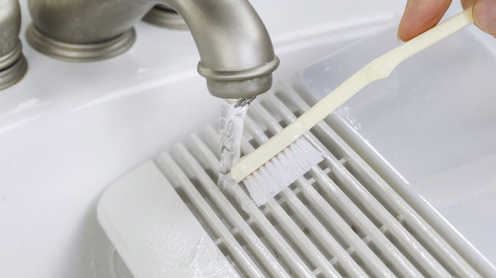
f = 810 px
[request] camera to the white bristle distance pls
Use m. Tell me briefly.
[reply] About 0.368 m.
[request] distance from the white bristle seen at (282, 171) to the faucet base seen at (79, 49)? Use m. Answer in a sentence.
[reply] It's about 0.124 m.
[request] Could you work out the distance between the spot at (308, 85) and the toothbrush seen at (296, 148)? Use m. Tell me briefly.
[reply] Somewhere around 0.054 m.
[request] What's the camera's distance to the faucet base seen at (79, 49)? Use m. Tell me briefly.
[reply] 0.407 m from the camera.
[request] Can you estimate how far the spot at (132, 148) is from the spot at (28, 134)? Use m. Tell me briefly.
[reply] About 0.056 m, straight-line.
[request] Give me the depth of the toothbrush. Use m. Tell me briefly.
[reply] Somewhere near 0.371 m.
